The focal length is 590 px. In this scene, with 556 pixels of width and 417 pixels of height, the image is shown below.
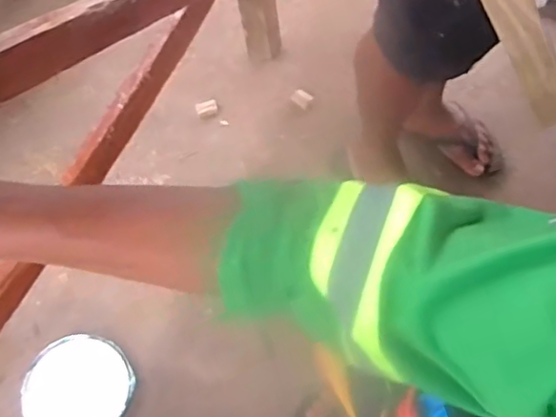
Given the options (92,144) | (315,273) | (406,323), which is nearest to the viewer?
(406,323)

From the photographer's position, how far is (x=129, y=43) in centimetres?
132.2

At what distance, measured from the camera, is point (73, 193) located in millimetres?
330

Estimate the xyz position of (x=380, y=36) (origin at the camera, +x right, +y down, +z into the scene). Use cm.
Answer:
(13.0, -21.9, 76.1)

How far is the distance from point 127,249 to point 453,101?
2.987ft

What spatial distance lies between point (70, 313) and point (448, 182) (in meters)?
0.708

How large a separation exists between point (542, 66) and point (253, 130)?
2.273 ft

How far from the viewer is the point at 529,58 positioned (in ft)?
1.804

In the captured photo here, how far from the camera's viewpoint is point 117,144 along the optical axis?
2.920ft

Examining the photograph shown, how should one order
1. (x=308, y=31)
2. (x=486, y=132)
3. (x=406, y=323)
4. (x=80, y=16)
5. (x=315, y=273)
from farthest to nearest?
(x=308, y=31), (x=486, y=132), (x=80, y=16), (x=315, y=273), (x=406, y=323)

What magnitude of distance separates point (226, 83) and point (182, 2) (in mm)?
418

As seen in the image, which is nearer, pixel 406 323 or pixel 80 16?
pixel 406 323

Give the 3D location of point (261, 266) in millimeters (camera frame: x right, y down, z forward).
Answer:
(-9, 32, 326)

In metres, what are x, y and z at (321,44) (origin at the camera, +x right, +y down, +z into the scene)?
(0.094, -0.353, 1.281)

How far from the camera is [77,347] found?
3.101 ft

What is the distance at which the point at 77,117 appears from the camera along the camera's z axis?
1.257m

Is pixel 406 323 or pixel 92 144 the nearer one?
pixel 406 323

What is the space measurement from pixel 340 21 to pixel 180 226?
104.7cm

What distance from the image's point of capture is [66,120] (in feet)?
4.066

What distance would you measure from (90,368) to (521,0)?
781 millimetres

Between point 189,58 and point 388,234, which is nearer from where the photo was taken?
point 388,234

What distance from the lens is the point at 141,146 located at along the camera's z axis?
3.790ft

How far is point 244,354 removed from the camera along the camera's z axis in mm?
981
